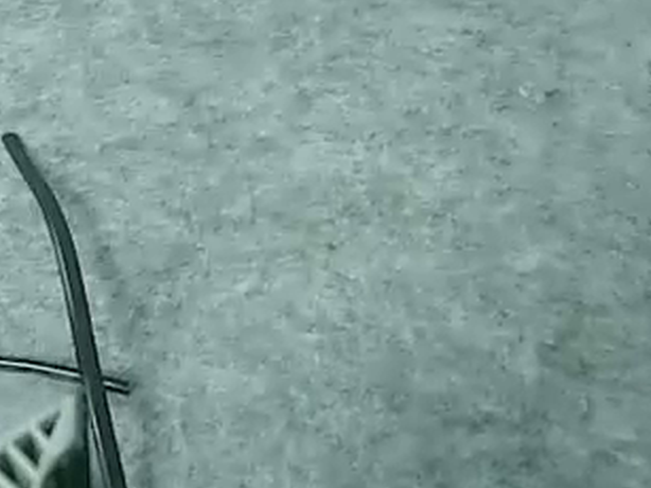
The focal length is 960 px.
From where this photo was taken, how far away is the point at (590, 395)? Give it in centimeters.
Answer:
25.4
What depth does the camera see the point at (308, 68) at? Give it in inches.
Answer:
11.3
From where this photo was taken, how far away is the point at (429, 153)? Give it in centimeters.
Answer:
27.8
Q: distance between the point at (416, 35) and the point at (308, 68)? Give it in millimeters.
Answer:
34
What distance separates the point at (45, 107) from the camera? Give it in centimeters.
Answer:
27.6
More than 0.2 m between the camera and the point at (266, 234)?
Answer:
yes
